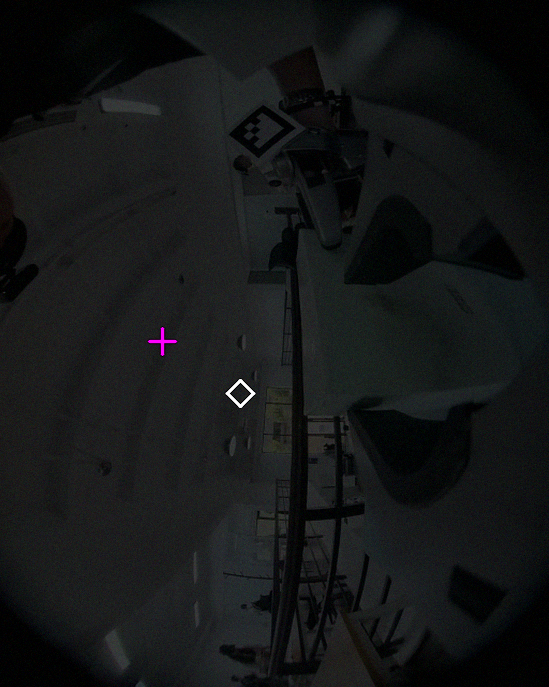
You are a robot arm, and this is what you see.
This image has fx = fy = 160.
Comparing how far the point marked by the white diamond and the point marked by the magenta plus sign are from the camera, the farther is the point marked by the white diamond.
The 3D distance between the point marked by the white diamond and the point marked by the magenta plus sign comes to 14.7 feet.
